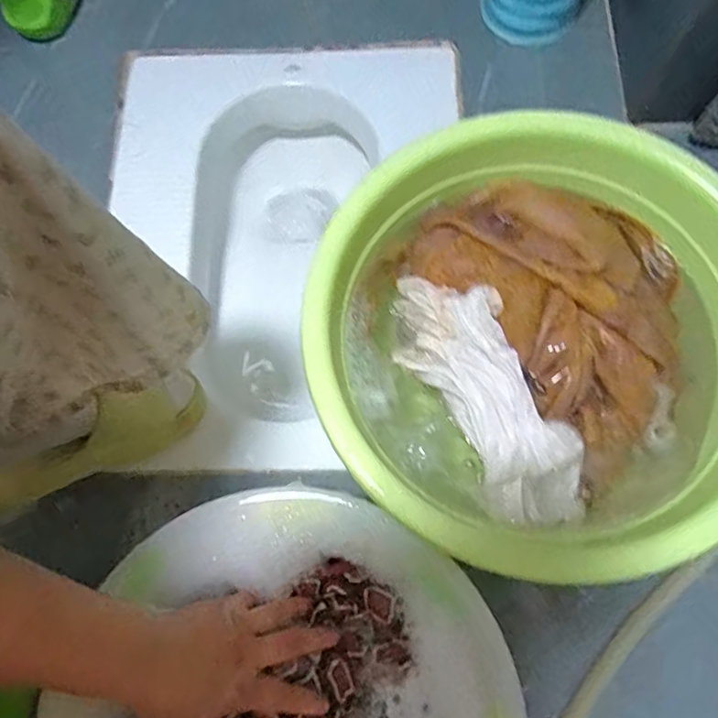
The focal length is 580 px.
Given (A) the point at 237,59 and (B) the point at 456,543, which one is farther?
(A) the point at 237,59

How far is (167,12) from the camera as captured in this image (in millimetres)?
800

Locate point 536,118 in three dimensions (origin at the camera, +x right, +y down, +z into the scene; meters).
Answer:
(0.156, -0.211, 0.508)

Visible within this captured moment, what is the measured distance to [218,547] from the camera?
1.591ft

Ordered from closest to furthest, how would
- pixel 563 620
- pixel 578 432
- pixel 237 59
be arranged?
pixel 578 432
pixel 563 620
pixel 237 59

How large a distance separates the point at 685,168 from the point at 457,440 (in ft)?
1.00

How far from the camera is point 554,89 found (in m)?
0.81

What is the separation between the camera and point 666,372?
0.53 m

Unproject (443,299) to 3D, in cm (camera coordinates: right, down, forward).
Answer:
(7.7, -5.5, 52.7)

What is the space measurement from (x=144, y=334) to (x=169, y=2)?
647 mm

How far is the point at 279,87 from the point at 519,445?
0.56 metres

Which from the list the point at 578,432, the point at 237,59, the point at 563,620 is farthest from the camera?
the point at 237,59

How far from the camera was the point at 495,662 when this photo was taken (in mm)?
450

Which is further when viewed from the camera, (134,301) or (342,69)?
(342,69)

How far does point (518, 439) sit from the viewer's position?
0.48m

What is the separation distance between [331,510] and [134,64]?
63.9 centimetres

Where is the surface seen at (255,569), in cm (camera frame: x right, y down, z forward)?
(-8.6, 17.5, 48.0)

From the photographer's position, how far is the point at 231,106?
0.75 meters

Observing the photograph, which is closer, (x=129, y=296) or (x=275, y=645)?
(x=129, y=296)

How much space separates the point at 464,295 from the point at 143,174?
433 millimetres

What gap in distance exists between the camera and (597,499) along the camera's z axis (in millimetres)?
534

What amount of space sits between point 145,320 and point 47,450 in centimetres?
26.1

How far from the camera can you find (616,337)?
0.52 meters
